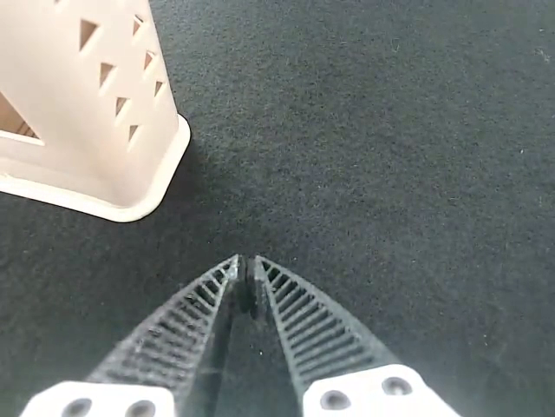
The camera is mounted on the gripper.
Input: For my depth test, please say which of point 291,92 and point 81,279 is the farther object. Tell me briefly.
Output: I'd go with point 291,92.
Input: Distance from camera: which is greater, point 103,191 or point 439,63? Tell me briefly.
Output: Point 439,63.
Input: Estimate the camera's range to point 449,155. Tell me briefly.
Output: The depth is 23 cm.
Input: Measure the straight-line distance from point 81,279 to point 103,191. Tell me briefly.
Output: The distance is about 5 cm.
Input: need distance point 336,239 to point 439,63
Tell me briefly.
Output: 14 cm
